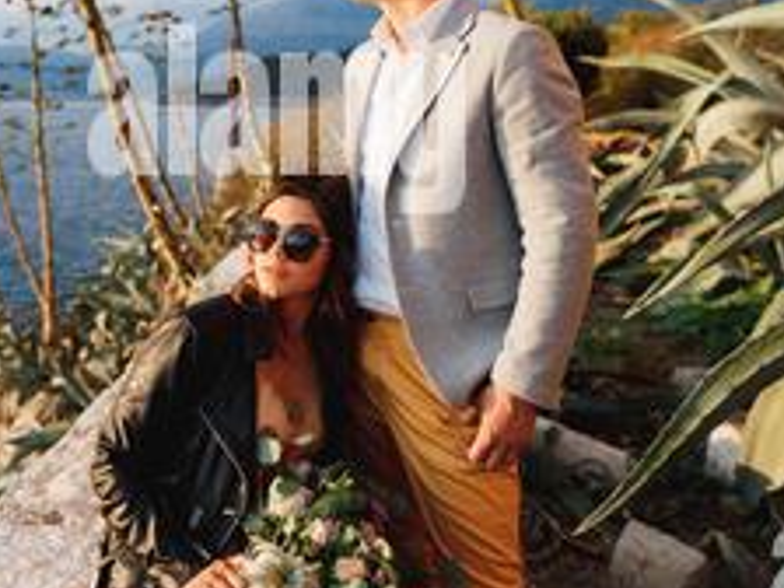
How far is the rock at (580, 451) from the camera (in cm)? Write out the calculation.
Edge pixels: (533, 437), (625, 476)
True span ≈ 32.8 cm
Apparent span = √((625 − 533)² + (476 − 437)²) = 100 px
Focal length ≈ 1090 px
Depth = focal length × true span / apparent span = 1090 × 32.8 / 100 = 357.5 cm
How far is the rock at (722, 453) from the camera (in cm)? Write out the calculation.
Edge pixels: (725, 421), (723, 484)
True span ≈ 20.7 cm
Apparent span = √((725 − 723)² + (484 − 421)²) = 63 px
Depth = focal length × true span / apparent span = 1090 × 20.7 / 63 = 358.1 cm
